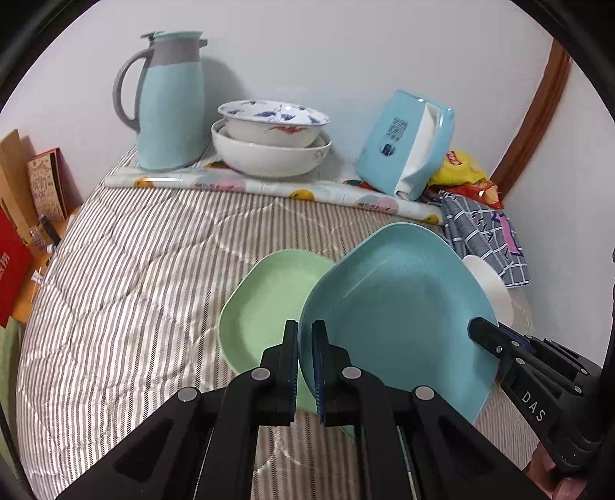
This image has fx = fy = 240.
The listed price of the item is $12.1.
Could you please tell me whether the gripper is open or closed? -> Mostly closed.
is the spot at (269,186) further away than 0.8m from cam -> No.
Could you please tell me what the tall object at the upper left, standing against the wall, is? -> It is a light blue and grey thermos jug.
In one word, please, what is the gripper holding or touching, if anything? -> Plate
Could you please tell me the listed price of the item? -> The listed price of the item is $12.1.
